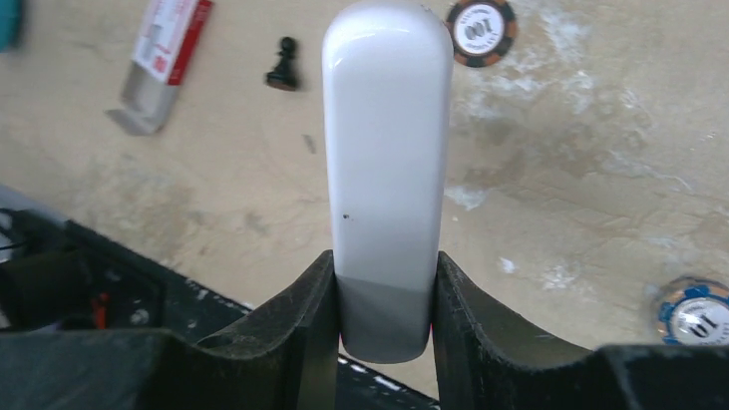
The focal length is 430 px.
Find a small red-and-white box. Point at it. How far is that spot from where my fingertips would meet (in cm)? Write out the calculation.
Where the fingertips would meet: pixel (385, 284), depth ≈ 14.8 cm
Small red-and-white box: pixel (179, 9), depth ≈ 29.6 cm
Ahead = object depth − fingertip depth = 29.6 − 14.8 = 14.8 cm
Right of the fingertips ≈ -14.4 cm
Down from the fingertips ≈ -16.2 cm
Distance = √(ahead² + right² + down²) = √(14.8² + (-14.4)² + (-16.2)²) = 26.2 cm
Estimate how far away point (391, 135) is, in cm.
9.3
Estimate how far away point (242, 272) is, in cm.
33.6
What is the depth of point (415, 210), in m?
0.103
